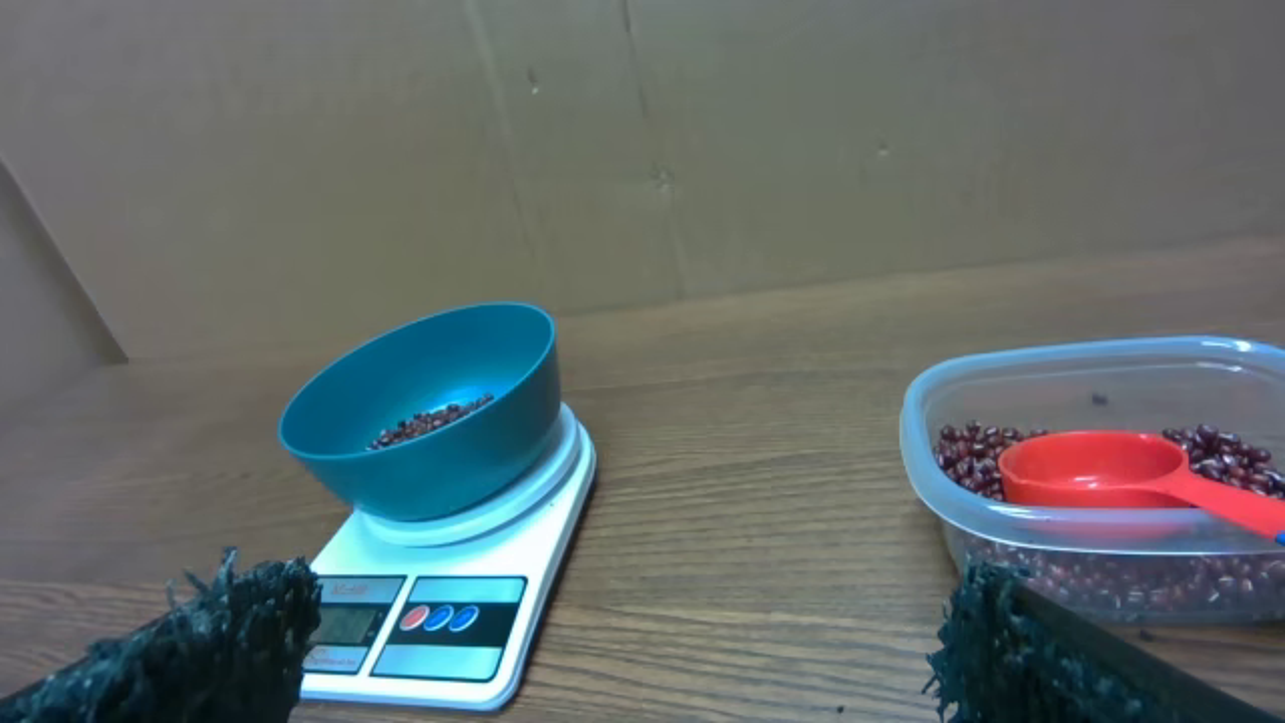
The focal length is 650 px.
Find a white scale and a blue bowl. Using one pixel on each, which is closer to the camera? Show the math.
White scale: pixel (434, 585), depth ≈ 34.2 cm
Blue bowl: pixel (478, 350), depth ≈ 46.4 cm
Comparison: 34.2 < 46.4
Answer: white scale
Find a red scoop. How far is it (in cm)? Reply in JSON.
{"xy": [1069, 468], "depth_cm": 28.0}
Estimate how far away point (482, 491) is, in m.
0.35
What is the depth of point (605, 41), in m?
0.56
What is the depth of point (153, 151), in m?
0.72
